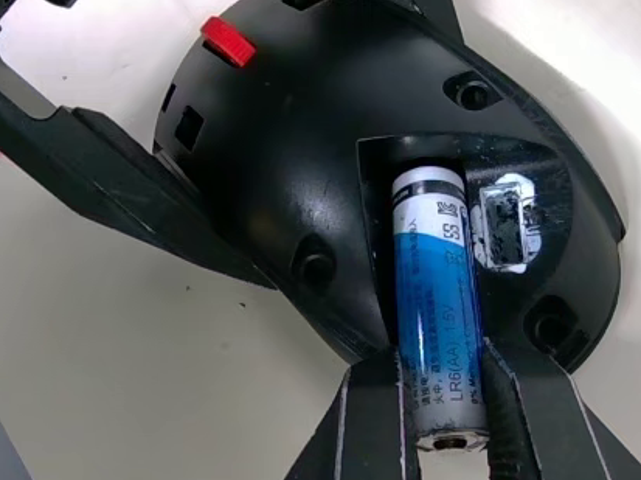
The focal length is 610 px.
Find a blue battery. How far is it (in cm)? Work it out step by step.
Pixel: (443, 322)
Opposite edges: (397, 311), (477, 305)
Span in the image = √((477 − 397)² + (311 − 305)²) = 80 px
Actual span ≈ 1.3 cm
Depth = focal length × actual span / span in the image = 610 × 1.3 / 80 = 9.9 cm
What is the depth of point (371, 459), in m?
0.067
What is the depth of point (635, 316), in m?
0.118
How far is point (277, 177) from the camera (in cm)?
11.4
